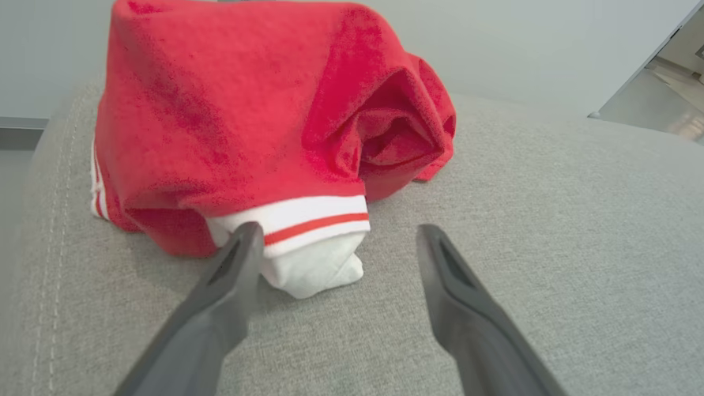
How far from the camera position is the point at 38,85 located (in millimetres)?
506

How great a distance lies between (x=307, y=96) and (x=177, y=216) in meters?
0.069

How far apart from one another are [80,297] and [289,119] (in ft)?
0.429

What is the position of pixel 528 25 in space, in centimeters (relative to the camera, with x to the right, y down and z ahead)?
(33.0, -32.2, 74.7)

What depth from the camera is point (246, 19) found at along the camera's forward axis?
0.135 meters

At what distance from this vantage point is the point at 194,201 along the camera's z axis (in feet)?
0.402

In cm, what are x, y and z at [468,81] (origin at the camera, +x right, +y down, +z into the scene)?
(23.3, -23.4, 80.2)

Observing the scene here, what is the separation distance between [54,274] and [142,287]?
0.052 metres

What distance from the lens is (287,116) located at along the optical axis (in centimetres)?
13.5

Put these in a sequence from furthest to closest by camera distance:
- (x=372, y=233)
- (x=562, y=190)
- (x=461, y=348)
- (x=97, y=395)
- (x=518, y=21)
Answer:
(x=518, y=21), (x=562, y=190), (x=372, y=233), (x=97, y=395), (x=461, y=348)

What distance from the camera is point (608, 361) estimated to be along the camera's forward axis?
22.5 cm

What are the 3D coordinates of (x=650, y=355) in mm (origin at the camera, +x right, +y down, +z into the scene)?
(182, 96, 243)

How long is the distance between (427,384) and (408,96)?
12.6cm

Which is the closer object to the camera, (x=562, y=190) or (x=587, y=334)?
(x=587, y=334)

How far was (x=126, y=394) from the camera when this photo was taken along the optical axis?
0.058 metres

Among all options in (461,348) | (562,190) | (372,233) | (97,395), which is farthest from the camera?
(562,190)

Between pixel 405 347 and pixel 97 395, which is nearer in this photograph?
pixel 97 395

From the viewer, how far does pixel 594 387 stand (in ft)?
0.684

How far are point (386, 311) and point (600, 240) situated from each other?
20.9 cm

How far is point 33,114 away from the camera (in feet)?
1.744

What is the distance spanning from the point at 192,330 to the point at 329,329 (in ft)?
0.372

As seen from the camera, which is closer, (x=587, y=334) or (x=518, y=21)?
(x=587, y=334)

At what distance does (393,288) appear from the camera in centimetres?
20.5
